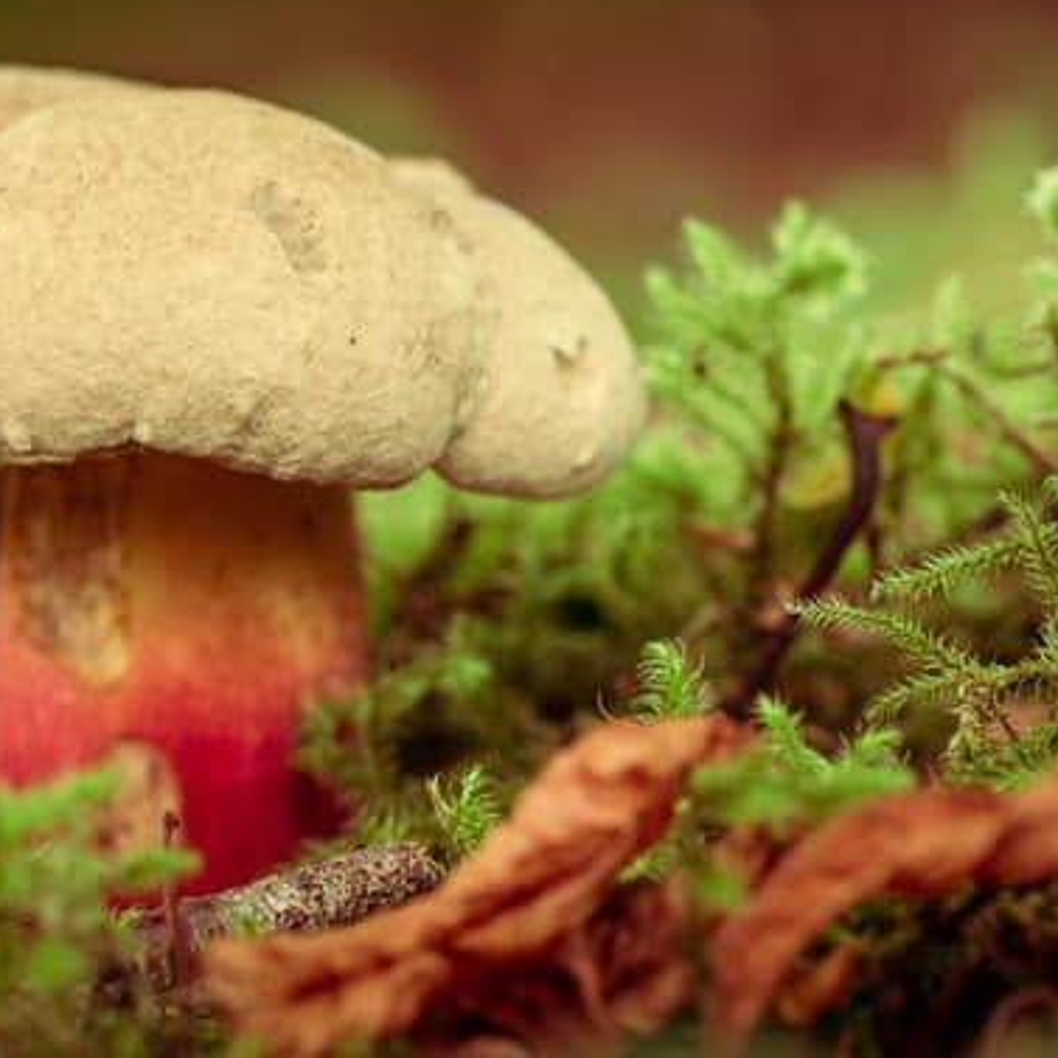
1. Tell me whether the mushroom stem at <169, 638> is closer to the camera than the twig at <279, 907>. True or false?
false
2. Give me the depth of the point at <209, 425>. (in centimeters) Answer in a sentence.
From the viewpoint of this photo, the point at <209, 425> is 22.5 cm away.
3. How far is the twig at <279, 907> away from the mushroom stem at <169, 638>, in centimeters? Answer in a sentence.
The 3D distance between the twig at <279, 907> and the mushroom stem at <169, 638> comes to 5.4 cm.
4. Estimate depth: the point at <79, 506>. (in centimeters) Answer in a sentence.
Relative to the camera, the point at <79, 506> sits at a depth of 26.3 cm.
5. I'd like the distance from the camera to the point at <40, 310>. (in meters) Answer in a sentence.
From the viewpoint of this photo, the point at <40, 310> is 0.224 m away.
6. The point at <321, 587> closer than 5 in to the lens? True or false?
false
